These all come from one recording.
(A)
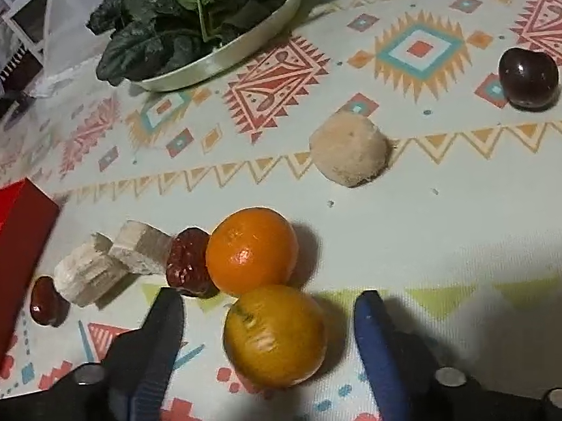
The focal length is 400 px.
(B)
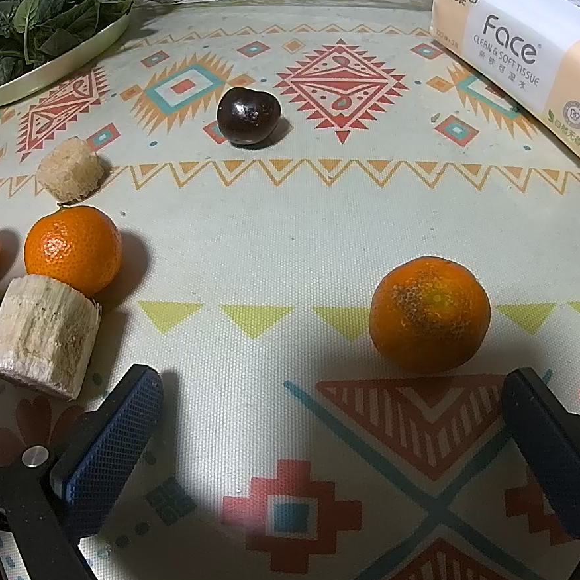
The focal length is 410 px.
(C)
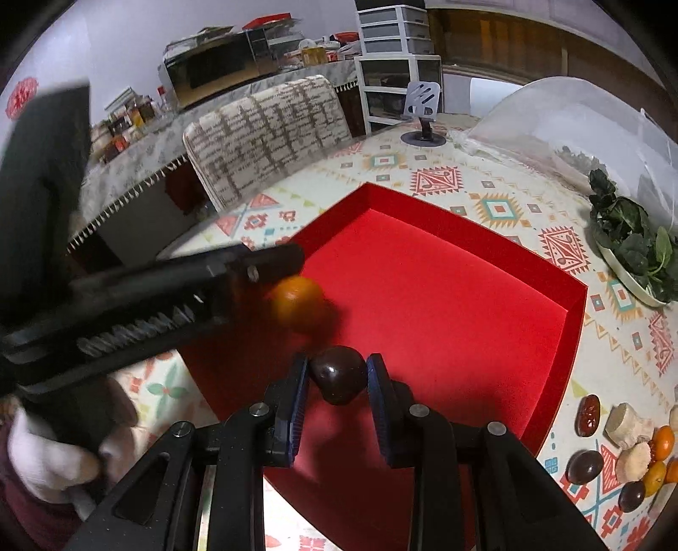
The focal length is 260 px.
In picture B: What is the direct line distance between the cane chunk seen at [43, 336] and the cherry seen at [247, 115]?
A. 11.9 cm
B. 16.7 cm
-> A
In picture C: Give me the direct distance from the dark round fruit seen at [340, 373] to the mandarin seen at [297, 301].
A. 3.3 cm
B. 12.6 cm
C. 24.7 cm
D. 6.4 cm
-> D
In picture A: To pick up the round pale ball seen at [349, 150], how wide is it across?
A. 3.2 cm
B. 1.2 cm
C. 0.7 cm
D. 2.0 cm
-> A
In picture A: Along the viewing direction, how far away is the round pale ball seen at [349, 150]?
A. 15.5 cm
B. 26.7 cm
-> A
